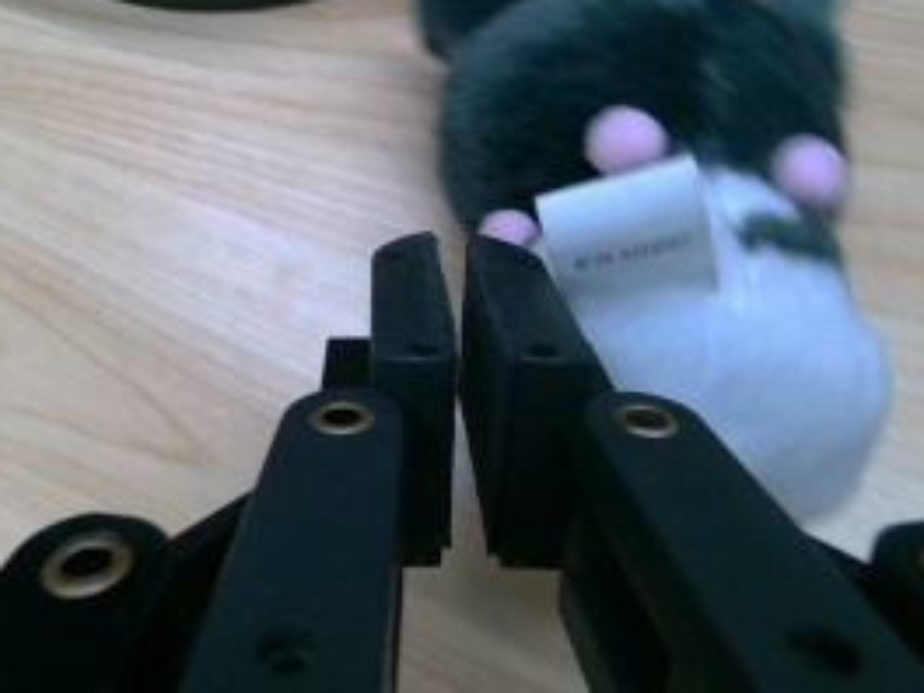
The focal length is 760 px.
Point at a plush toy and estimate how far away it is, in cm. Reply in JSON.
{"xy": [621, 71], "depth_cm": 11.9}
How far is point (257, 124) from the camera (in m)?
0.177
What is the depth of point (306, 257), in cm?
15.7
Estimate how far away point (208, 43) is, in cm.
19.1
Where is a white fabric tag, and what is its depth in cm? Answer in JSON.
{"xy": [628, 229], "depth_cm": 9.2}
